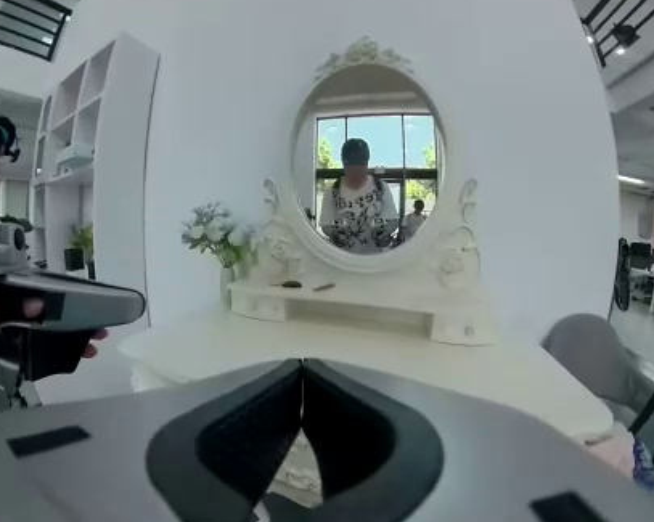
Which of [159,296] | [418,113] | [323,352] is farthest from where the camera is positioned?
[159,296]

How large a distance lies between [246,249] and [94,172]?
73.0 cm

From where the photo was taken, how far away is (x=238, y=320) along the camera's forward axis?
64.5cm

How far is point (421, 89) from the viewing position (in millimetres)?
567

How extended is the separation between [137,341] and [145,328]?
2.220 ft

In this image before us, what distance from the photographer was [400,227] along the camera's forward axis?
0.668 meters

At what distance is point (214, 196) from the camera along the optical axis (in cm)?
77.4

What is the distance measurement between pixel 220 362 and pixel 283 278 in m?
0.334

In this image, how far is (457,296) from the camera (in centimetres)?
63.3

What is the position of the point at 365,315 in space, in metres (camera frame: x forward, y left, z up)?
(0.684, -0.109, -0.154)

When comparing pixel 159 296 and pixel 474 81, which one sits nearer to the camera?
pixel 474 81

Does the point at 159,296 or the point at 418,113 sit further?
the point at 159,296

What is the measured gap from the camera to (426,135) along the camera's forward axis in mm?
611

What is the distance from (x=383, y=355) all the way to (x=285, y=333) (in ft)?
0.783

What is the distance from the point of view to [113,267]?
2.568ft

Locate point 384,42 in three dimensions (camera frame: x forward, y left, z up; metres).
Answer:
(0.565, -0.191, 0.648)

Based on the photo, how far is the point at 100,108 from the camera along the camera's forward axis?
604 millimetres
